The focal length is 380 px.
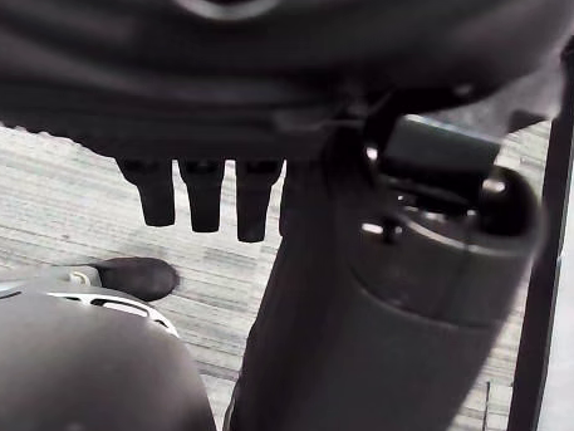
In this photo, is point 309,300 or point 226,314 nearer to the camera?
point 309,300

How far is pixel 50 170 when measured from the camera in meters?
0.545

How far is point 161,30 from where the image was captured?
0.049m

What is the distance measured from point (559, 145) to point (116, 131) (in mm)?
944

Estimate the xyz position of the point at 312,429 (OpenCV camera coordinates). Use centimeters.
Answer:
(0.5, 4.1, 7.2)

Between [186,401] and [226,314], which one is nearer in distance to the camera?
[186,401]

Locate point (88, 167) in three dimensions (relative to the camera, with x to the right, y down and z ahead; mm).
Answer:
(-306, -74, 559)

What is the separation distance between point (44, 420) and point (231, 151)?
0.076 metres

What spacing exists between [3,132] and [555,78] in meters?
0.682

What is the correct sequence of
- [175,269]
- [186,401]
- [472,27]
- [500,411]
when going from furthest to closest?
[500,411]
[175,269]
[186,401]
[472,27]

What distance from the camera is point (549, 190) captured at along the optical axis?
0.804 meters

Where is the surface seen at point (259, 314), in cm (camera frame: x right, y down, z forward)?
(-0.6, 2.3, 8.5)

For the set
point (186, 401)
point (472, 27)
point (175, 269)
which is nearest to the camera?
point (472, 27)

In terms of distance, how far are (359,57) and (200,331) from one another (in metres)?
0.597

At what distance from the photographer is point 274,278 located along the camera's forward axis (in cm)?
7.9

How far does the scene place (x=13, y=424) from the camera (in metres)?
0.077

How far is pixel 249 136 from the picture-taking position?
61mm

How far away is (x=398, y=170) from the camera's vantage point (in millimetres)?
55

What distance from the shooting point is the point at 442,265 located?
53 mm

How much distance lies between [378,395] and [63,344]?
0.100 meters

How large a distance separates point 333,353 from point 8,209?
0.628 meters

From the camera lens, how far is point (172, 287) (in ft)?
1.913

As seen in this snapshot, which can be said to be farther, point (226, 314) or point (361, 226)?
point (226, 314)
